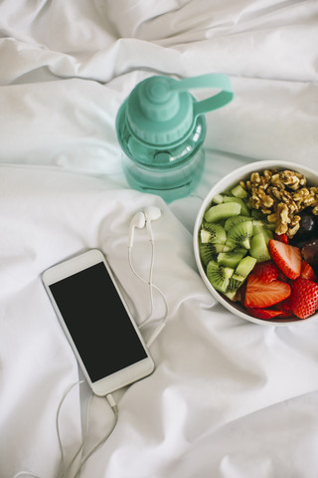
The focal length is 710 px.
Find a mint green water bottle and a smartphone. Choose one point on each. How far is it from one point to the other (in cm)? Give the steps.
Mint green water bottle: pixel (167, 132), depth ≈ 61.2 cm
Smartphone: pixel (97, 322), depth ≈ 71.3 cm
Difference in the image plane ≈ 18.7 cm
Depth difference = 71.3 - 61.2 = 10.1 cm
Straight-line distance = √(difference in the image plane² + depth difference²) = √(18.7² + 10.1²) = 21.3 cm
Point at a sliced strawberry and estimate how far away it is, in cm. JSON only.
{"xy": [264, 293], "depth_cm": 65.2}
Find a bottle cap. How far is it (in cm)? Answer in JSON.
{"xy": [172, 106], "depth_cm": 59.9}
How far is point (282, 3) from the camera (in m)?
0.734
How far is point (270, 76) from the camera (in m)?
0.724
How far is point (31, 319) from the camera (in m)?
0.693
